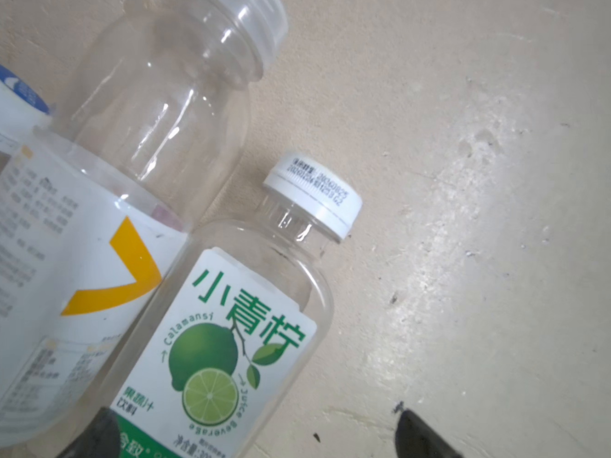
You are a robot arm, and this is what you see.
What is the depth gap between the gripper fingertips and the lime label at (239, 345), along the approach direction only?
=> ~31 mm
